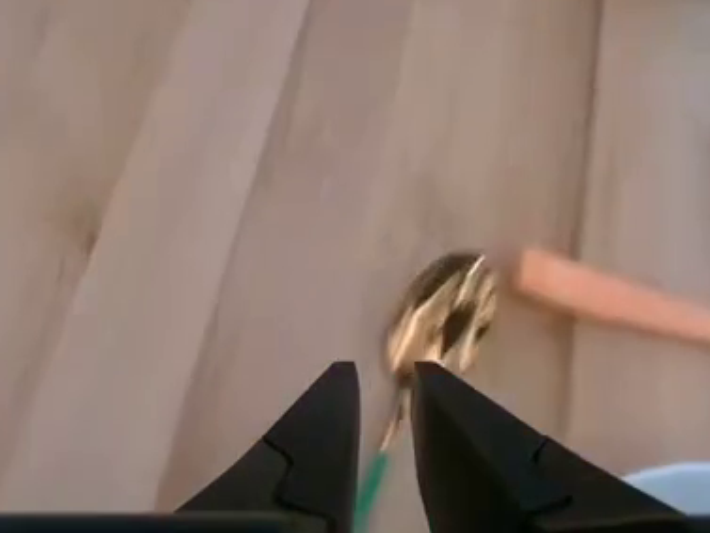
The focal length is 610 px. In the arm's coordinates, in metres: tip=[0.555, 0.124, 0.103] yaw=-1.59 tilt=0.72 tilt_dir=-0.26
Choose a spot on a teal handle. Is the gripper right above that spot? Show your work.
Teal handle: pixel (373, 471)
Where the gripper would land: (303, 434)
Gap right in the picture ≈ 0.025 m
Gap up in the picture ≈ -0.013 m
Picture right, in the arm's axes = (cos(yaw), sin(yaw)) = (cos(-1.59), sin(-1.59)) = (-0.019, -1.000)
Picture up, in the arm's axes = (-sin(yaw), cos(yaw)) = (1.000, -0.019)
Move = gap right * picture right + gap up * picture up = 0.025 * (-0.019, -1.000) + (-0.013) * (1.000, -0.019) = (-0.013, -0.025) m
Goal = tip + move = (0.555, 0.124) + (-0.013, -0.025) = (0.542, 0.099) m
Distance to move = sqrt((-0.013)^2 + (-0.025)^2) = 0.028 m
Lined up (within 0.02 m)? 0.028 >= 0.02, so no
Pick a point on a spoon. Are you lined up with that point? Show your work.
Spoon: pixel (449, 302)
Where the gripper would land: (303, 434)
Gap right in the picture ≈ 0.047 m
Gap up in the picture ≈ 0.044 m
Picture right, in the arm's axes = (cos(yaw), sin(yaw)) = (cos(-1.59), sin(-1.59)) = (-0.019, -1.000)
Picture up, in the arm's axes = (-sin(yaw), cos(yaw)) = (1.000, -0.019)
Move = gap right * picture right + gap up * picture up = 0.047 * (-0.019, -1.000) + 0.044 * (1.000, -0.019) = (0.043, -0.048) m
Goal = tip + move = (0.555, 0.124) + (0.043, -0.048) = (0.598, 0.076) m
Distance to move = sqrt(0.043^2 + (-0.048)^2) = 0.064 m
Lined up (within 0.02 m)? 0.064 >= 0.02, so no
